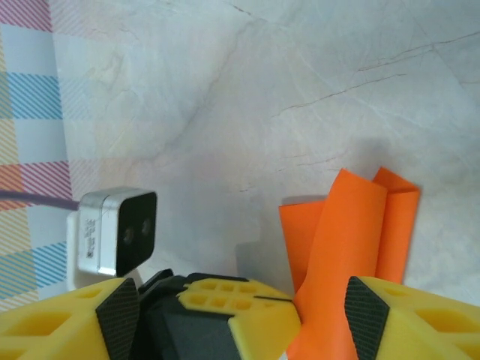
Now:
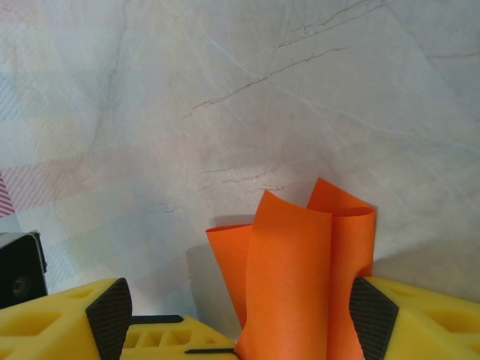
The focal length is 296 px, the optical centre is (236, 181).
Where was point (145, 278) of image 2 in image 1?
[204, 251]
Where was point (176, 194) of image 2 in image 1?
[253, 176]
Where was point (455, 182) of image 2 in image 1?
[473, 161]
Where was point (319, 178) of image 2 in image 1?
[377, 161]
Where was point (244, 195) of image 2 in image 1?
[314, 175]
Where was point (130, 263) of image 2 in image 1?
[192, 238]
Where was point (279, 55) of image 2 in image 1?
[357, 76]
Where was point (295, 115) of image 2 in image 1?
[364, 117]
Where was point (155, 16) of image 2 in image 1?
[263, 44]
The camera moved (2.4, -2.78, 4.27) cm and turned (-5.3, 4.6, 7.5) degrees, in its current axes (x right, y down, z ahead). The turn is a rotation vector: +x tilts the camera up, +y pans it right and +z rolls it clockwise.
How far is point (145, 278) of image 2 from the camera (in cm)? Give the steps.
In image 1: (204, 251)
Lens distortion: small
Corrected for the turn = (204, 251) rotated by (5.3, -4.6, -7.5) degrees = (188, 228)
Disparity in y = 228 - 278 = -50 px
Pixels from centre = 228 - 181 = 47 px
Depth = (focal length * move down - pixels from centre * move ahead) / disparity = (296 * (-2.78) - 47 * 4.27) / (-50) = (-822.88 - 200.69) / (-50) = -1023.57 / (-50) = 20.5 cm
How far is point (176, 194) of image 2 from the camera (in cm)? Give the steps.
In image 1: (253, 176)
Lens distortion: small
Corrected for the turn = (253, 176) rotated by (5.3, -4.6, -7.5) degrees = (227, 148)
Disparity in x = 227 - 176 = 51 px
Pixels from centre = 227 - 236 = -9 px
Depth = (focal length * move right - pixels from centre * move ahead) / disparity = (296 * 2.4 - (-9) * 4.27) / 51 = (710.4 - (-38.43)) / 51 = 748.83 / 51 = 14.7 cm
